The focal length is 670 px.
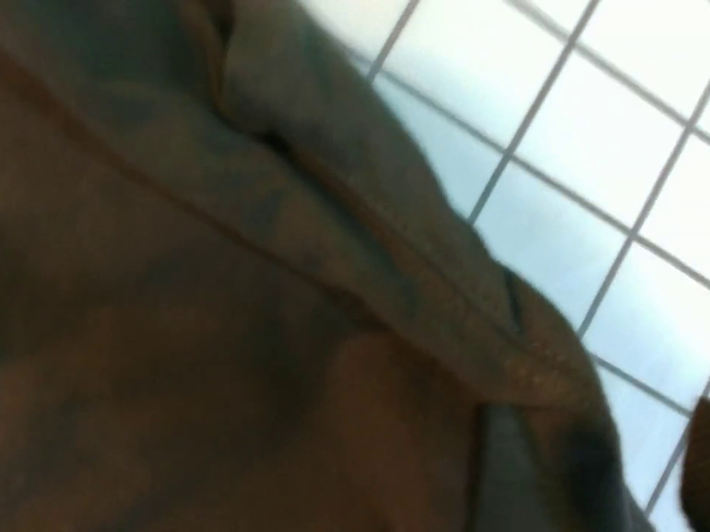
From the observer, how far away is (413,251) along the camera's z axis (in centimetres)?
17.3

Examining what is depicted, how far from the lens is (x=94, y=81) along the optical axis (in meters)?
0.163

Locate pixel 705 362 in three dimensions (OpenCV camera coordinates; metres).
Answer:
(0.107, 0.030, 0.205)

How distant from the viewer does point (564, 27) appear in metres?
0.198

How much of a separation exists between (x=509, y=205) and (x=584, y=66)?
47 millimetres

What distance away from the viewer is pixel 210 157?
16.8cm

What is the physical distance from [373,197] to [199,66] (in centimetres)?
5.4

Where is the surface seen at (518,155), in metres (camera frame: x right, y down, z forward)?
(0.047, -0.032, 0.195)

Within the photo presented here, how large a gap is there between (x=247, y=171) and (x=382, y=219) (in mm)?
36

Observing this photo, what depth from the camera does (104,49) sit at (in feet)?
0.537

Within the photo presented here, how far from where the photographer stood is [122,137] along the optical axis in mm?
167

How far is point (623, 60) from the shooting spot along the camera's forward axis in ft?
0.658

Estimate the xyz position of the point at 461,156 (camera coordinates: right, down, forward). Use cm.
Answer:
(3.1, -3.2, 19.3)

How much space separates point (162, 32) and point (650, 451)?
181 mm

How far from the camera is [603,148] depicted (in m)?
0.200

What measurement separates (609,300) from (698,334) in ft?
0.103

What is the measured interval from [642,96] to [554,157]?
34 millimetres

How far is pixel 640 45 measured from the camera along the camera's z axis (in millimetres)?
201
